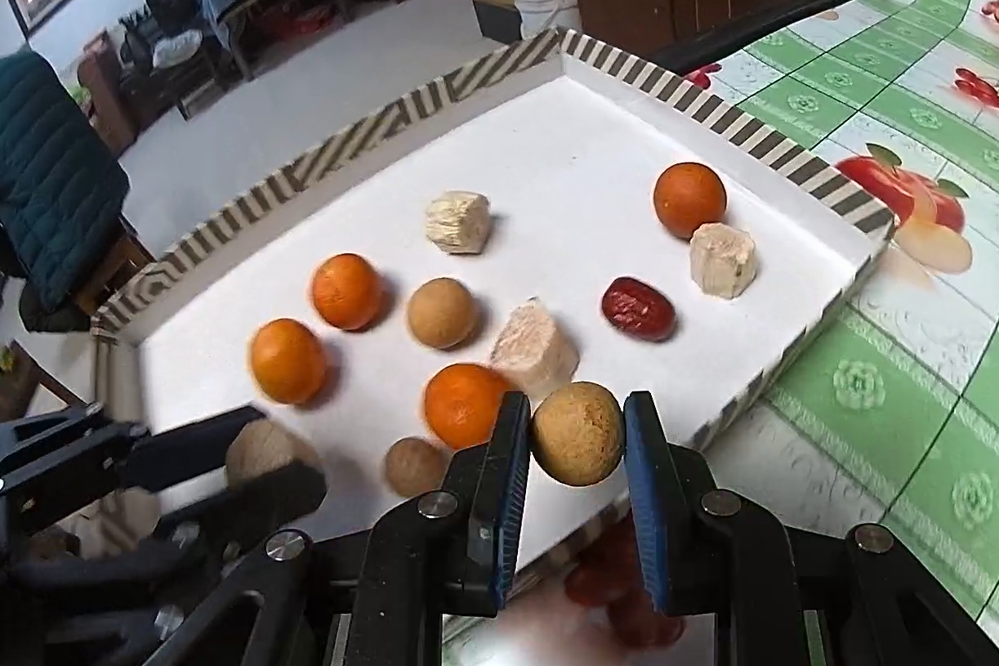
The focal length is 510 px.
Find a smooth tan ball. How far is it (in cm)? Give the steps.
Location: (577, 432)
Opposite edges: (578, 382), (578, 487)
Apparent size = 487 - 382 = 105 px
Physical size ≈ 2.4 cm
Depth = focal length × physical size / apparent size = 510 × 2.4 / 105 = 11.7 cm
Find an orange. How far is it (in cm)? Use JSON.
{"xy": [468, 404], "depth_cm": 15.4}
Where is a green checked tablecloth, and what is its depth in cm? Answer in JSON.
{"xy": [971, 353], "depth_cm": 16.1}
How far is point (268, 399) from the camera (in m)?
0.189
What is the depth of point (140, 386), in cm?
20.0
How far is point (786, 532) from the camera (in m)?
0.067
